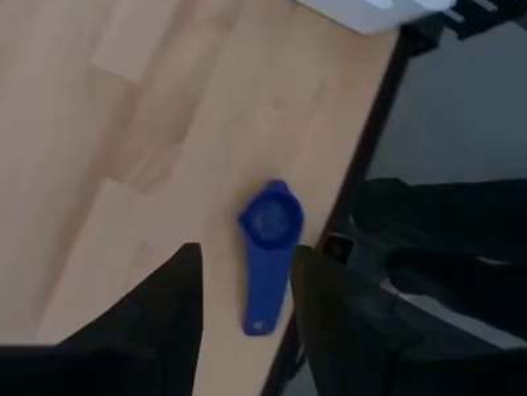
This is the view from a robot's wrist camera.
whats the distance gripper tips -> the dark blue cup
Use inches. Roughly is fine. Write numbers in words.
ten inches
